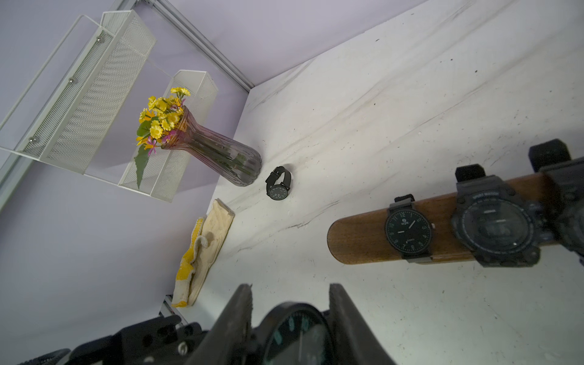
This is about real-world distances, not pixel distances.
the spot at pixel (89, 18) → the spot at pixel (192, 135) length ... 37 centimetres.
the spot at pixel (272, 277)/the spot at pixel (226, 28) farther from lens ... The spot at pixel (226, 28).
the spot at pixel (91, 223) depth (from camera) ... 48 centimetres.
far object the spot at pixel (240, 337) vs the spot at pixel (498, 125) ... The spot at pixel (498, 125).
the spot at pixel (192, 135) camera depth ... 43 centimetres.
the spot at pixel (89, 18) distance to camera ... 47 centimetres.
